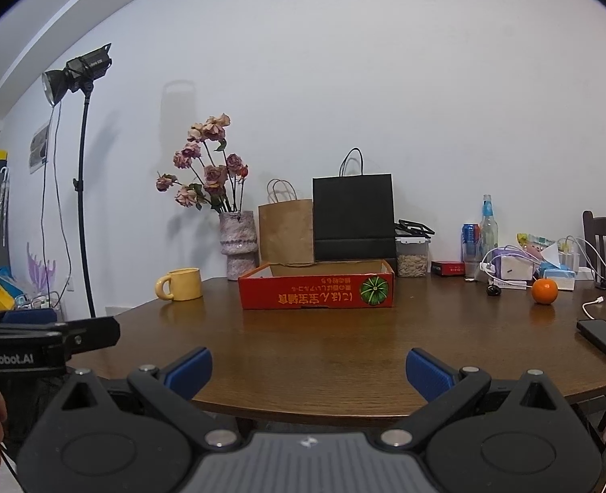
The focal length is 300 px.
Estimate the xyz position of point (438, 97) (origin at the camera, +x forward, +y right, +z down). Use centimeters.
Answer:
(91.1, 48.2, -55.7)

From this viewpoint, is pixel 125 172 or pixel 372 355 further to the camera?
pixel 125 172

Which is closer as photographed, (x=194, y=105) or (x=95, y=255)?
(x=194, y=105)

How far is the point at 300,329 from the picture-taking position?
49.4cm

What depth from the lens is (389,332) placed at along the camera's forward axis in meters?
0.445

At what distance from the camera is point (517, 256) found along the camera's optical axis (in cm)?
63.7

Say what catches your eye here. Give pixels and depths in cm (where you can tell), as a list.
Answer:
- shallow red cardboard box (316, 291): 60.5 cm
- food container (412, 256): 88.9 cm
- glass bottle (487, 234)
- orange (545, 291): 47.4 cm
- yellow mug (180, 284): 75.6 cm
- brown wooden table (310, 343): 42.6 cm

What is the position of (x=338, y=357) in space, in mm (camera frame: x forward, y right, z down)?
(374, 47, 146)

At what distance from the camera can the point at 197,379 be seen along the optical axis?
0.104 metres

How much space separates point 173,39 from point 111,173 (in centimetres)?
76.7

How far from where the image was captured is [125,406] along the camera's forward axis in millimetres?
70

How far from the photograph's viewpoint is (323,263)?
831 millimetres

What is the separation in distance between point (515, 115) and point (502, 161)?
21.5 centimetres

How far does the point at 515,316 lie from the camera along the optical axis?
0.444 meters

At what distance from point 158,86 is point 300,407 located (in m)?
1.504

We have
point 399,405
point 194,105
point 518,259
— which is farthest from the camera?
point 194,105

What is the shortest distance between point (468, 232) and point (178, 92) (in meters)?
1.327

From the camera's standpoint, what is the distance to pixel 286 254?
3.318 feet
